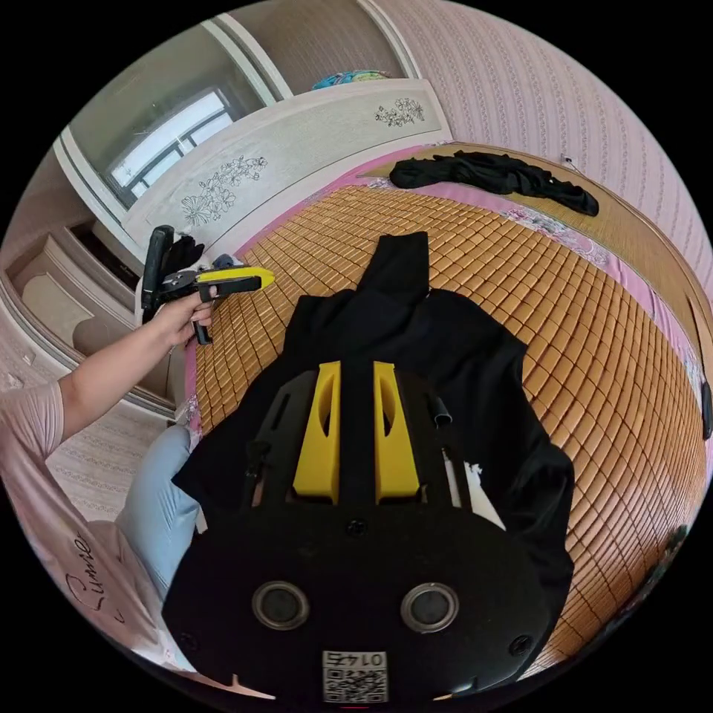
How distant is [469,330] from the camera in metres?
0.30

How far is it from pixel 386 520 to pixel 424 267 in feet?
1.40

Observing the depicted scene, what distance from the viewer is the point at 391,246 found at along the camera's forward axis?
0.44 m

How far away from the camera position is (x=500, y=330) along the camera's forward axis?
0.28m

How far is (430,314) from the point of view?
1.083ft

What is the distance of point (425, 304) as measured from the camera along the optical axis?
0.34 m

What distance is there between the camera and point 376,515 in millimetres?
46

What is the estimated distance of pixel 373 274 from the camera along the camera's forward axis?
419mm

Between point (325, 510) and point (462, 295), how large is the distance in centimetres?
37.1

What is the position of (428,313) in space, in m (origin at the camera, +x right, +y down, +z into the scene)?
(0.117, -0.083, 0.332)

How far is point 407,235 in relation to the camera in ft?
1.46

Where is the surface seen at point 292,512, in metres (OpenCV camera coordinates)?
(-0.018, 0.041, 0.046)

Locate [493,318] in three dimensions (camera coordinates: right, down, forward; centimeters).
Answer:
(21.6, -7.0, 28.7)

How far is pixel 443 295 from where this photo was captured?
13.32 inches
